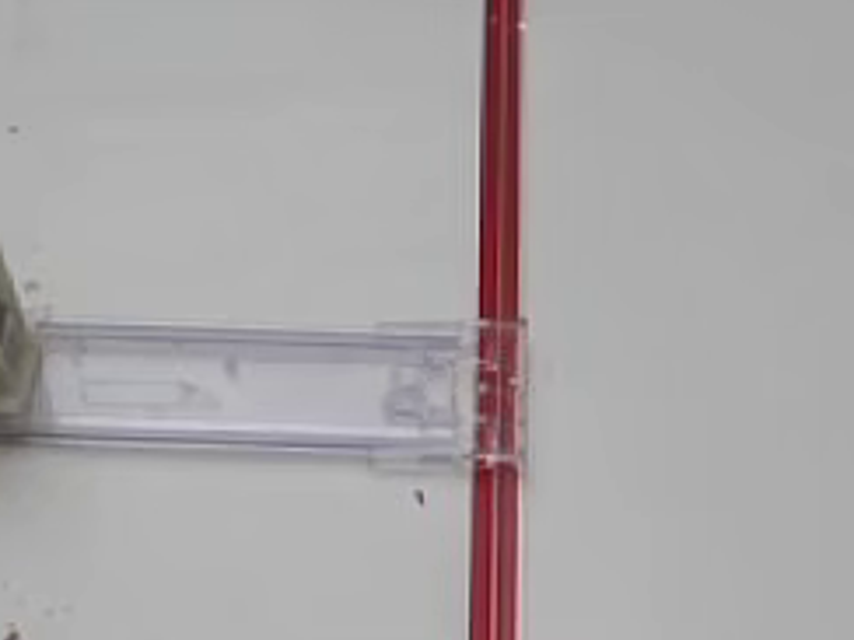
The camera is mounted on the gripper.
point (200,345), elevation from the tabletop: 0.0 centimeters
